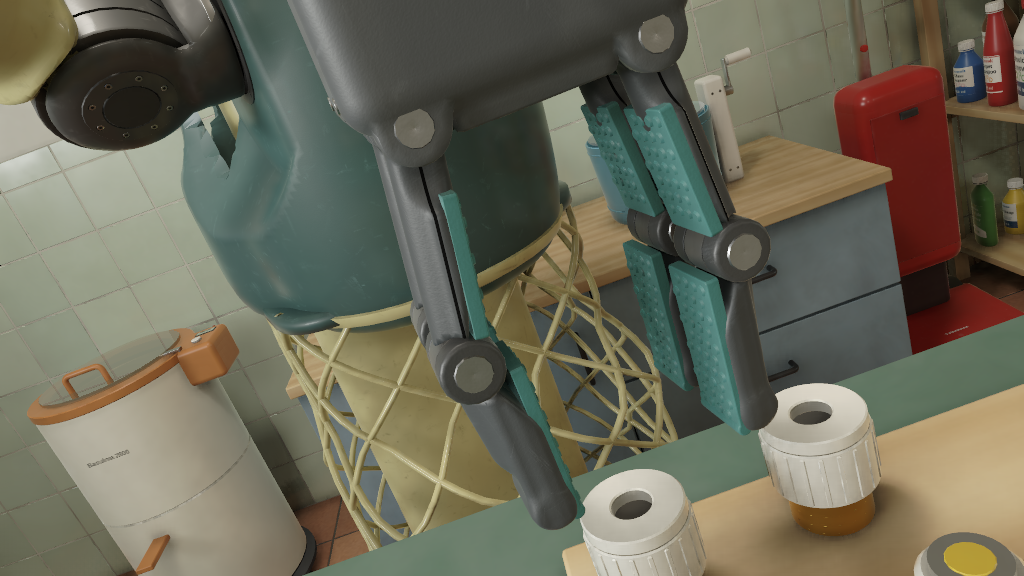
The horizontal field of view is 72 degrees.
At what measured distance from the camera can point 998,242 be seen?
1814 mm

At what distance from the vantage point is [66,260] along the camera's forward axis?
1.719 meters

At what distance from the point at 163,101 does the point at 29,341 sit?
1.516m

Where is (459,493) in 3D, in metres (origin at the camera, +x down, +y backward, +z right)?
(0.217, -0.746, -0.055)

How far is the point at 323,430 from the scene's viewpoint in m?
0.931

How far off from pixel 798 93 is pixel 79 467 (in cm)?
184.5

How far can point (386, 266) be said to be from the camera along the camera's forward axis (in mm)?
659

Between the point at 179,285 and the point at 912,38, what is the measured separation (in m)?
1.927

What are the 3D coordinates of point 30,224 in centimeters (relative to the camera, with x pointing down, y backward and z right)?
(-15.1, -168.3, -114.5)

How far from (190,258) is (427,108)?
5.857ft

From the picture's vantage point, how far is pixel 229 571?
156.6 centimetres

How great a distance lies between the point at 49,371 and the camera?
71.05 inches

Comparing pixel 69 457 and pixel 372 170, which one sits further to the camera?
pixel 69 457

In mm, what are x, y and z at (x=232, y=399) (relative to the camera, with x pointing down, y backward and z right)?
(297, -1882, -743)

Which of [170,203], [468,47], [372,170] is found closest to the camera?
[468,47]

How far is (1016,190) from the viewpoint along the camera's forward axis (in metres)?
1.783

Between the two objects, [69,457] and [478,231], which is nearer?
[478,231]

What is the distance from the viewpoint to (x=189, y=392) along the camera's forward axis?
1.509 meters

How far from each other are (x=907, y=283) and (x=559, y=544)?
1.683 meters

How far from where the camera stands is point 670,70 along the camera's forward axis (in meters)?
0.161

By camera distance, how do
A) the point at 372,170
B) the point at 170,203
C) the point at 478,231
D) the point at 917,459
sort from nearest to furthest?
the point at 917,459, the point at 372,170, the point at 478,231, the point at 170,203

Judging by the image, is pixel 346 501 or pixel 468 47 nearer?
pixel 468 47

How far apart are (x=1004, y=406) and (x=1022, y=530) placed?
6.2 centimetres
